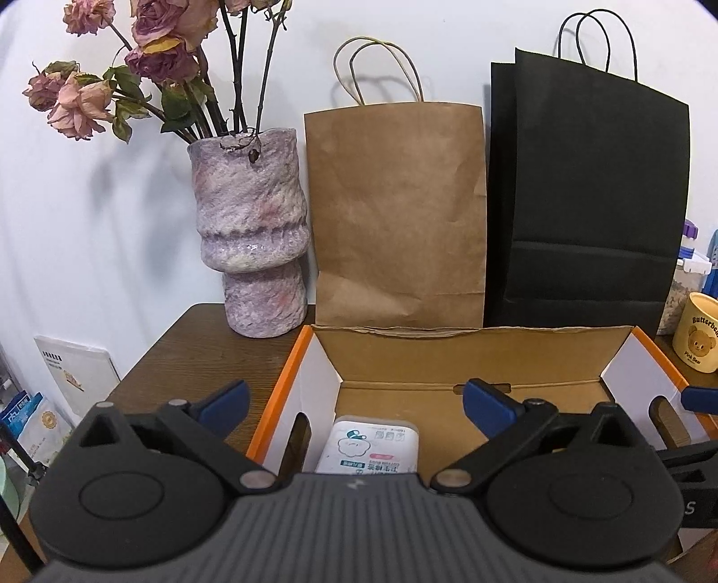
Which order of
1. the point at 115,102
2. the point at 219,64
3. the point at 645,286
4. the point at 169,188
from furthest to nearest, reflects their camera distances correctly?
the point at 169,188 → the point at 219,64 → the point at 645,286 → the point at 115,102

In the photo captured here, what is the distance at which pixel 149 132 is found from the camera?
405 mm

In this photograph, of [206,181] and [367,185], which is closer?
[206,181]

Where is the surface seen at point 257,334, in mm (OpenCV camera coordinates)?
(-122, 43, 398)

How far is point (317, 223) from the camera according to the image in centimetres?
39.8

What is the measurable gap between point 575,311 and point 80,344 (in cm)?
103.6

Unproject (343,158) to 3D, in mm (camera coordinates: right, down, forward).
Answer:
(-15, -161, 358)

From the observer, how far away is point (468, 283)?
374 mm

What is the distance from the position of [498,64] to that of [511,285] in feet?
0.844

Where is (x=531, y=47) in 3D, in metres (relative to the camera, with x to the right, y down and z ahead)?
(0.224, -0.325, 0.295)

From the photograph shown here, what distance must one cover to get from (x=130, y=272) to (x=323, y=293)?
40.0 cm

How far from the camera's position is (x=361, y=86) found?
356mm

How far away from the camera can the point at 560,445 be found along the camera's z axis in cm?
8.0

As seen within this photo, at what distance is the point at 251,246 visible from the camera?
33.6 cm

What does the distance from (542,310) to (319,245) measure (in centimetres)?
27.7

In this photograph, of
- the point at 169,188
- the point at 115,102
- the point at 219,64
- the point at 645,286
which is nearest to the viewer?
the point at 115,102

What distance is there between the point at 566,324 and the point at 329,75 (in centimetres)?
42.0

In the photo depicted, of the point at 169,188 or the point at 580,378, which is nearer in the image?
the point at 580,378

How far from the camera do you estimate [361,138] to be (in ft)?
1.126

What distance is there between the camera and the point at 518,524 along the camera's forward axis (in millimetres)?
43

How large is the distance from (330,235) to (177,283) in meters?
0.307

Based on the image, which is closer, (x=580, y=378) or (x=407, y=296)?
(x=580, y=378)

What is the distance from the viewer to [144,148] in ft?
1.367
